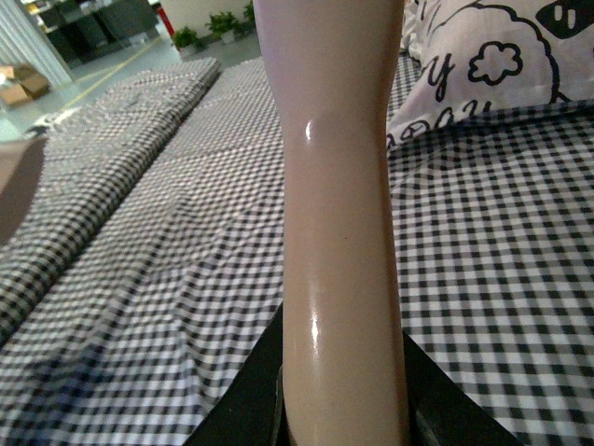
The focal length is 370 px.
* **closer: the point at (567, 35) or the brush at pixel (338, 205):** the brush at pixel (338, 205)
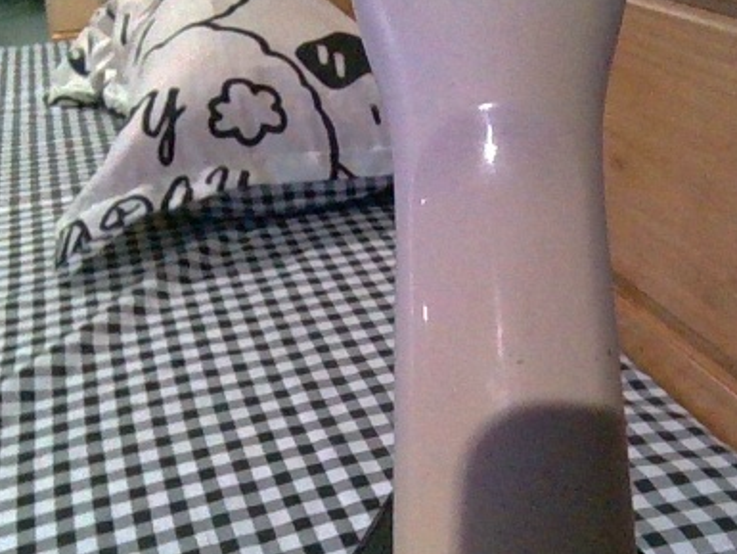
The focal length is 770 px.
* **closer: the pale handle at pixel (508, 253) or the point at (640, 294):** the pale handle at pixel (508, 253)
